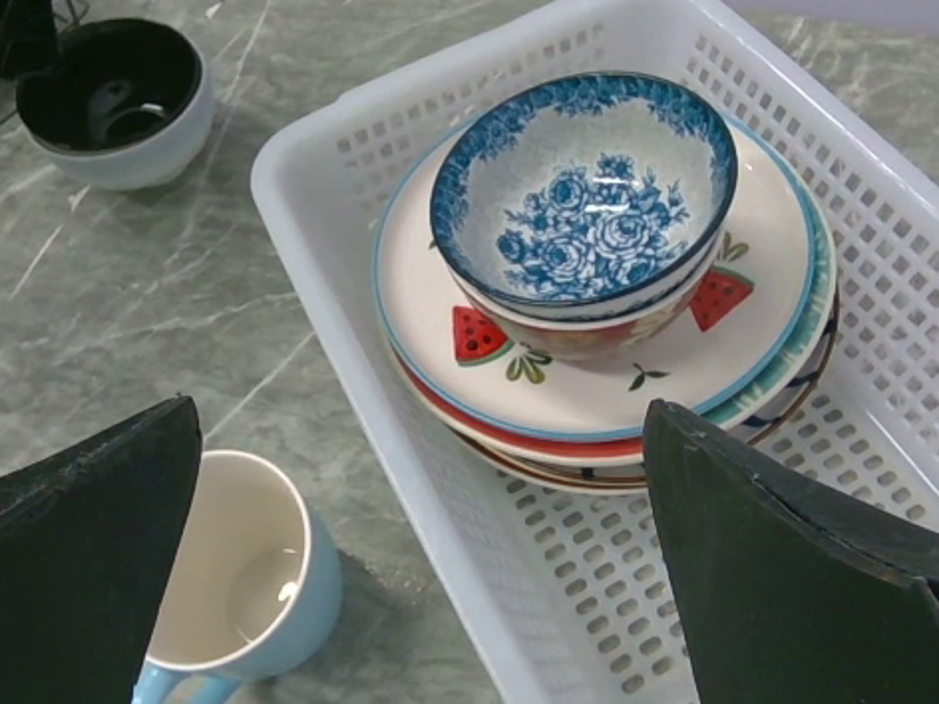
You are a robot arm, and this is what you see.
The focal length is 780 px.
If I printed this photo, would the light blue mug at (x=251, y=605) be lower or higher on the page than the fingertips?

lower

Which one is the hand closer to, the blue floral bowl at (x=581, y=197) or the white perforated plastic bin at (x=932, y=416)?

the blue floral bowl

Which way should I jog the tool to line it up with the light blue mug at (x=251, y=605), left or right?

left

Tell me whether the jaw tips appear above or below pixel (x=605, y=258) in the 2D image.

below

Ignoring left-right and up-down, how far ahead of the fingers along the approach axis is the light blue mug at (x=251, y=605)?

54 millimetres

